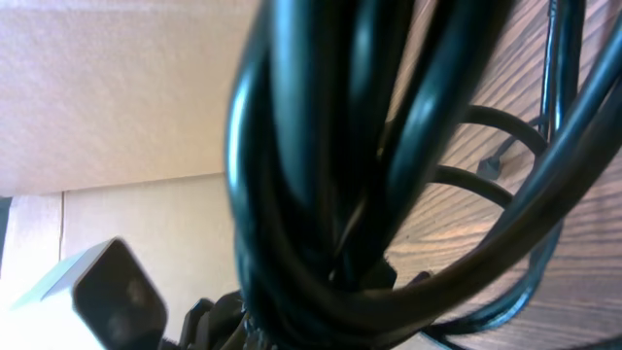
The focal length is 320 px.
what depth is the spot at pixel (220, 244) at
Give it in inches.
About 42.3 in.

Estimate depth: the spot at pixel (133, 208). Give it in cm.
About 104.5 cm.

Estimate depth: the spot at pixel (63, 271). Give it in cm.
About 11.0 cm.

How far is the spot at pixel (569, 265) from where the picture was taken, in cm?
About 21.8 cm.

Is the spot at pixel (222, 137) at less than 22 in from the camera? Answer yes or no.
No.

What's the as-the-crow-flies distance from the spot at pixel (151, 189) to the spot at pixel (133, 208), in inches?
About 3.3 in.

